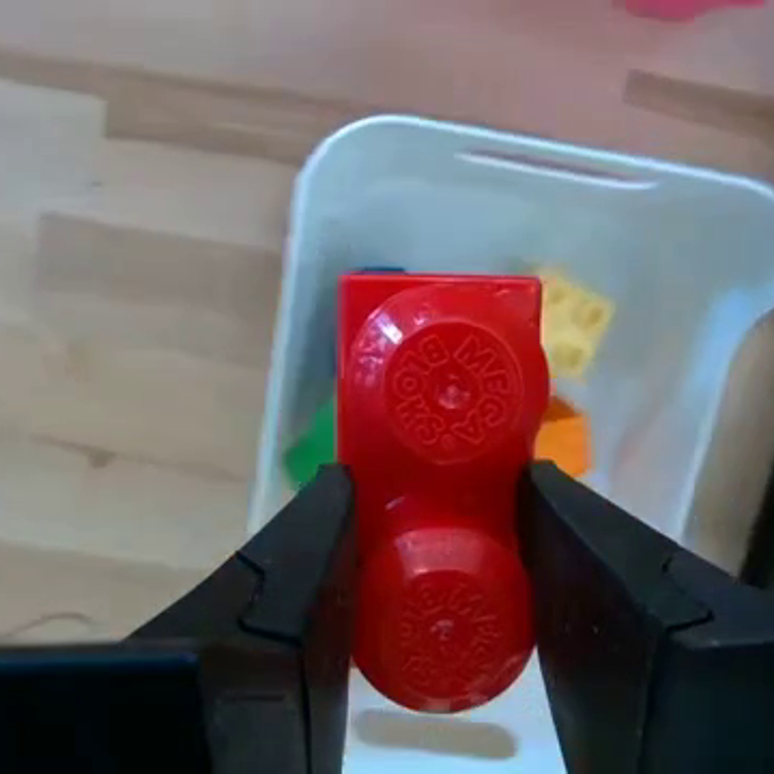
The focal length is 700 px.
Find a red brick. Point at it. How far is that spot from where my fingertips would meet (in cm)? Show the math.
Where the fingertips would meet: at (451, 504), depth ≈ 10.9 cm
Red brick: at (439, 506), depth ≈ 9.9 cm
Forward = object depth - fingertip depth = 9.9 - 10.9 = -1.0 cm
Right of the fingertips ≈ -0.3 cm
Down from the fingertips ≈ -0.1 cm
Distance = √(forward² + right² + down²) = √((-1.0)² + (-0.3)² + (-0.1)²) = 1.0 cm
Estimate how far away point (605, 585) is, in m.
0.07
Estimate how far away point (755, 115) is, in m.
0.26
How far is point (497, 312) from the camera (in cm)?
9.9
